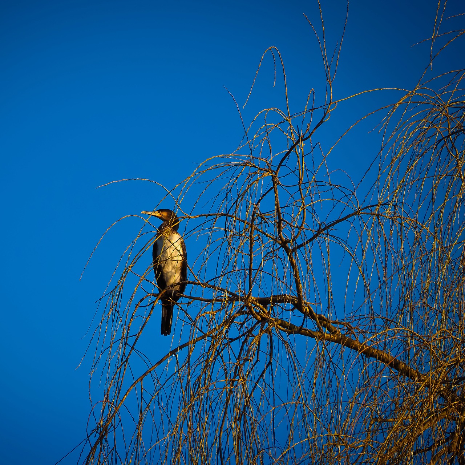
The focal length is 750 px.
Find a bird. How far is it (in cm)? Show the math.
Location: (169, 264)
Edges: (166, 208), (169, 334)
Apparent size = sqrt((169 - 166)**2 + (334 - 208)**2) = 126 px
Physical size ~ 63.0 cm
Depth = focal length * physical size / apparent size = 750 * 63.0 / 126 = 375.0 cm
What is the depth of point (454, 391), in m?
2.323
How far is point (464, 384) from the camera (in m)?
2.307
